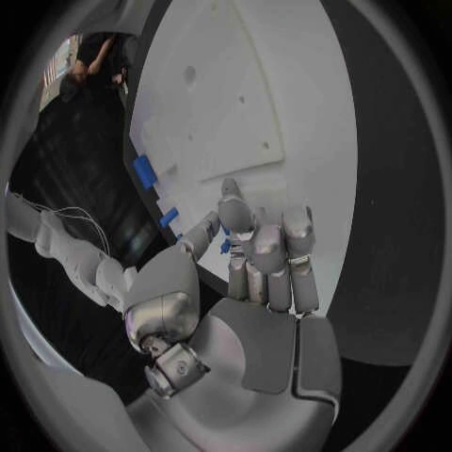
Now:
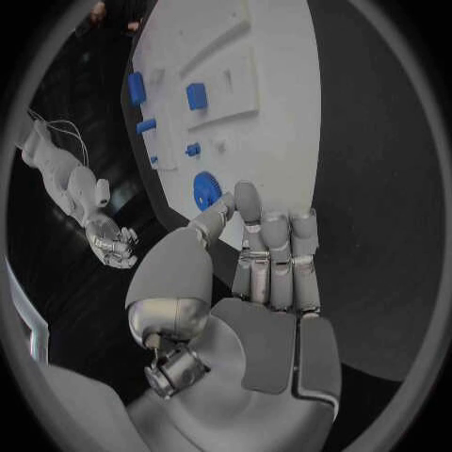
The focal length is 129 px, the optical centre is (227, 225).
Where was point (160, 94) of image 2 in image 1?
[175, 184]
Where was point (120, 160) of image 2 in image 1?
[135, 218]
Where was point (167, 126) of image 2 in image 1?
[190, 216]
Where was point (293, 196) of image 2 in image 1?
[320, 287]
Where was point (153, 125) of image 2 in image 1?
[175, 214]
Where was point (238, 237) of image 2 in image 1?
hidden
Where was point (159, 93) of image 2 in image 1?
[173, 182]
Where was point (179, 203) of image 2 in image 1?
[210, 267]
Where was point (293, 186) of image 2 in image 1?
[320, 283]
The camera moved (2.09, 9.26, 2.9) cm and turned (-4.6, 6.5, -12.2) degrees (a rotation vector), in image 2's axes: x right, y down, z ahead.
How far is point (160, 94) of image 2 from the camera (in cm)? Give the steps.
Same point in image 1: (175, 184)
Lens distortion: too large to triangulate
Estimated depth ≈ 16.5 cm
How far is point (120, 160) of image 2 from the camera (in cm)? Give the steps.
Same point in image 1: (135, 218)
Lens distortion: too large to triangulate
Estimated depth ≈ 53.2 cm
